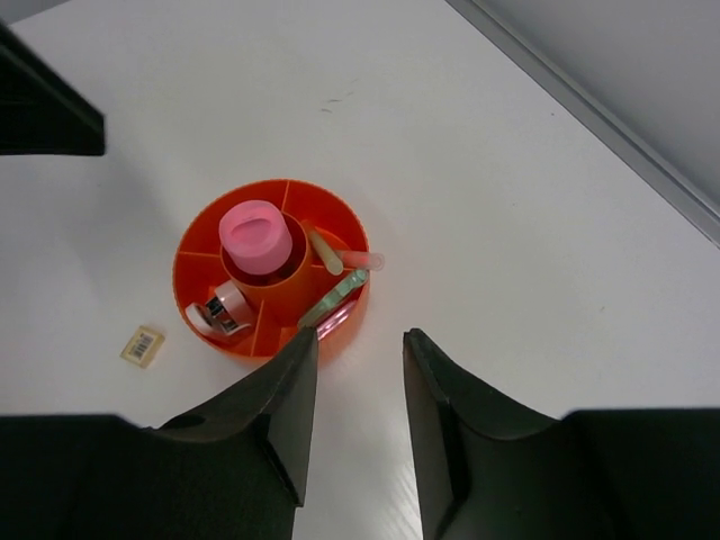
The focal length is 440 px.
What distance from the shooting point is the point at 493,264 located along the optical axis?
0.432 m

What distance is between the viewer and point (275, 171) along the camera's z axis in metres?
0.478

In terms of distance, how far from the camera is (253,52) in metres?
0.548

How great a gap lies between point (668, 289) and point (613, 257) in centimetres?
5.8

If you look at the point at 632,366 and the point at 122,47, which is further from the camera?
the point at 122,47

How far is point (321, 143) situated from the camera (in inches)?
19.37

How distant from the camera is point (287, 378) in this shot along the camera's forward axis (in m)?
0.100

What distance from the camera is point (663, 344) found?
0.400 metres

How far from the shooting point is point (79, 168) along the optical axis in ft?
1.576

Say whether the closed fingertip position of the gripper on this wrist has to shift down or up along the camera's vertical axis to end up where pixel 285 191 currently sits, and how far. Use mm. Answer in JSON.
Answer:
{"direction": "up", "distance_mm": 92}

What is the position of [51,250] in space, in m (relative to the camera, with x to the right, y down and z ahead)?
(-0.319, -0.025, 0.441)

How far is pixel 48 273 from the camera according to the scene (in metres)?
0.431

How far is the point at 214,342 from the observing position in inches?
13.14

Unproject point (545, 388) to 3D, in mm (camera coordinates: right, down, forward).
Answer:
(155, 99, 385)

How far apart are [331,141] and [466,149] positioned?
0.491ft

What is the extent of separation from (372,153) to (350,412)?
0.897 ft

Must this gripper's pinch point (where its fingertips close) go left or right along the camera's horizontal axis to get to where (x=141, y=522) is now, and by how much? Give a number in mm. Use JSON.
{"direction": "left", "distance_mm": 18}

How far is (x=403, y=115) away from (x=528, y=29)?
22.9 cm

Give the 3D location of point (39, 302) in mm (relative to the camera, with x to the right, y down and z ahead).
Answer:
(-314, 25, 419)

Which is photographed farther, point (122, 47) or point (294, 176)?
point (122, 47)

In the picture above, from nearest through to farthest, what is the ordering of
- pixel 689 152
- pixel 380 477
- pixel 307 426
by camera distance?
pixel 307 426 < pixel 380 477 < pixel 689 152

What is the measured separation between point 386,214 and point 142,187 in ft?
0.861

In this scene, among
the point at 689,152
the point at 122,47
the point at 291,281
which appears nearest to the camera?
the point at 291,281

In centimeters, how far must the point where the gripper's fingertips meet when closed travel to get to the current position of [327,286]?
20.3

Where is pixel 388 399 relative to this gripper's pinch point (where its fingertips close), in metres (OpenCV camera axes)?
(0.020, 0.086, 0.234)

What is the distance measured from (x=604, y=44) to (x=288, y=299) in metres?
0.471

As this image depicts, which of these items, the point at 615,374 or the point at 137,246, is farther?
the point at 137,246
